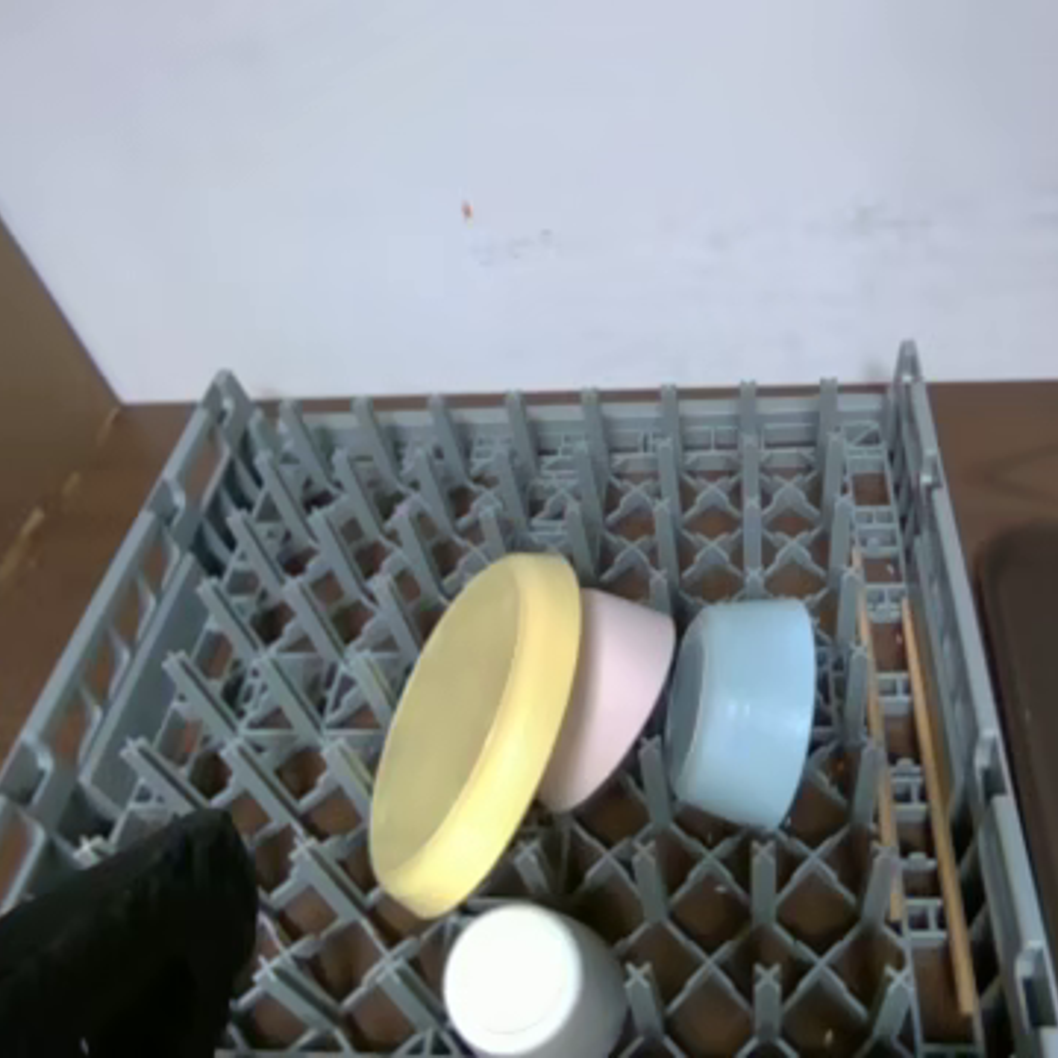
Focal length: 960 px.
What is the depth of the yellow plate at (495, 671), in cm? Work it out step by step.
Actual size: about 16.6 cm
Edges: (414, 910), (532, 555)
Size in pixels = sqrt((532 - 414)^2 + (910 - 555)^2) = 374 px
Depth = focal length * actual size / size in pixels = 960 * 16.6 / 374 = 42.6 cm
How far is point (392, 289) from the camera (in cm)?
72.3
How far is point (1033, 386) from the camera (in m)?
0.74
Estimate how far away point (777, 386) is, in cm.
76.4
